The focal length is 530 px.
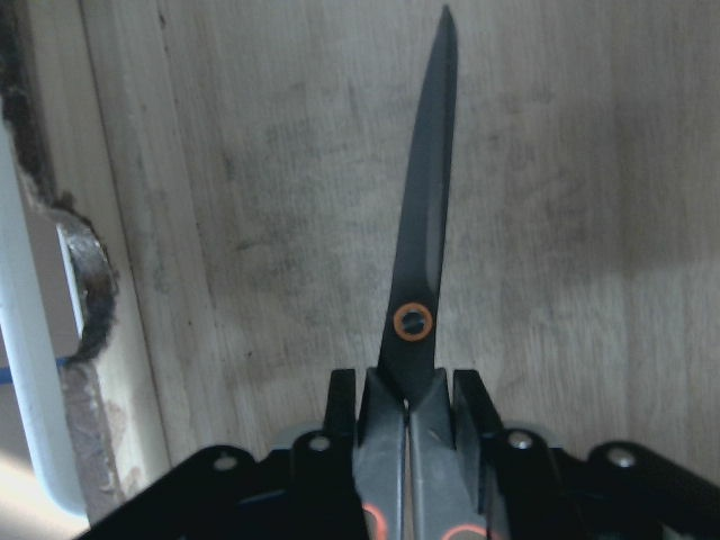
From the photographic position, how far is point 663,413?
202 millimetres

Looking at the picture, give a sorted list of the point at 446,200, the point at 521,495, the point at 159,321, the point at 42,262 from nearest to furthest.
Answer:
the point at 521,495
the point at 446,200
the point at 159,321
the point at 42,262

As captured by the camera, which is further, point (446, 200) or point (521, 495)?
point (446, 200)

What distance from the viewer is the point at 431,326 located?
0.456 ft

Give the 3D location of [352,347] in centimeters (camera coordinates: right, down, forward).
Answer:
(-0.6, 3.0, 20.2)

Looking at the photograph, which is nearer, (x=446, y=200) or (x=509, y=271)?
(x=446, y=200)

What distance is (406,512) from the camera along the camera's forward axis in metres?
0.16

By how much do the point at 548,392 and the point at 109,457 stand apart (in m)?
0.15

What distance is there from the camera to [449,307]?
0.20m

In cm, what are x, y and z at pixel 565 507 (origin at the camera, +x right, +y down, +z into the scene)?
(3.0, 3.7, 8.0)

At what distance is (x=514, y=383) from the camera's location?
20.2cm

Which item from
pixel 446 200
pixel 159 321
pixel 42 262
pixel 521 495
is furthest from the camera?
pixel 42 262

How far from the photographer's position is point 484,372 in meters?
0.20

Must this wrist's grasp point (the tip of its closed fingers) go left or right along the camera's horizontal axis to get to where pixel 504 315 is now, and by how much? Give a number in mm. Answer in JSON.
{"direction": "right", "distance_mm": 40}

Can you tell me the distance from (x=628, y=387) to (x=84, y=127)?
205 millimetres

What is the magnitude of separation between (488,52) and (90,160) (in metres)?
0.14

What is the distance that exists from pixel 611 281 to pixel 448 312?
62 millimetres

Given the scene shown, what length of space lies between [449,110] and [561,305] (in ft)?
0.32

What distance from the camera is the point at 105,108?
15.6 centimetres

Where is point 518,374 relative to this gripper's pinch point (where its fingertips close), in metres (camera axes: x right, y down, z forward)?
(0.046, 0.002, 0.043)

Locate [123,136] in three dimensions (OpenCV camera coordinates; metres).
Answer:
(-0.075, -0.040, 0.159)

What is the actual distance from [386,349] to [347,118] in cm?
9.2

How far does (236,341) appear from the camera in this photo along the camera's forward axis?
202 millimetres

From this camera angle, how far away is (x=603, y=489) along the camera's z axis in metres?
0.10

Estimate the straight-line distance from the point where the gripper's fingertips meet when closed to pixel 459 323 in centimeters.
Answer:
5.0

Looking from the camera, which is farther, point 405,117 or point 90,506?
point 405,117

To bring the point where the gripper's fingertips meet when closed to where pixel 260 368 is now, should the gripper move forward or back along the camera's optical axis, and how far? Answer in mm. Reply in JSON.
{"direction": "forward", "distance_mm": 44}
